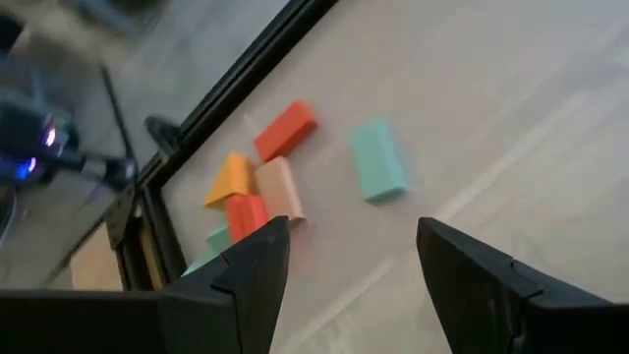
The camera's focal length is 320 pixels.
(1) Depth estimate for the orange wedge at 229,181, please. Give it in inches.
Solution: 11.9 in
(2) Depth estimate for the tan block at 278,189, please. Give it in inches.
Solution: 11.2 in
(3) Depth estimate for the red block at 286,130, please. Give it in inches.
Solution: 11.7 in
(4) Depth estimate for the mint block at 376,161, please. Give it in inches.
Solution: 9.7 in
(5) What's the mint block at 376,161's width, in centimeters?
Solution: 3.4 cm
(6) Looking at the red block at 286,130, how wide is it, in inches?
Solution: 1.4 in
